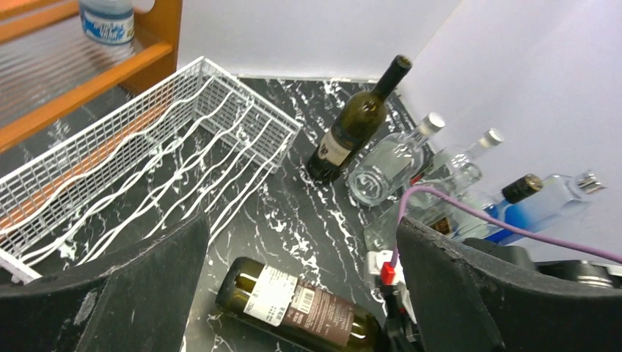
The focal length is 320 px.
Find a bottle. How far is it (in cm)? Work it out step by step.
Pixel: (357, 124)
Endpoints: (344, 106), (375, 130)
Apparent size = √((375 - 344)² + (130 - 106)²) = 39 px
Physical size ≈ 6.8 cm
Distance = focal length × physical size / apparent size = 320 × 6.8 / 39 = 55.8 cm
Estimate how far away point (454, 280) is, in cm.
9.0
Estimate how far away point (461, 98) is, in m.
0.855
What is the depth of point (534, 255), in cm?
73.5
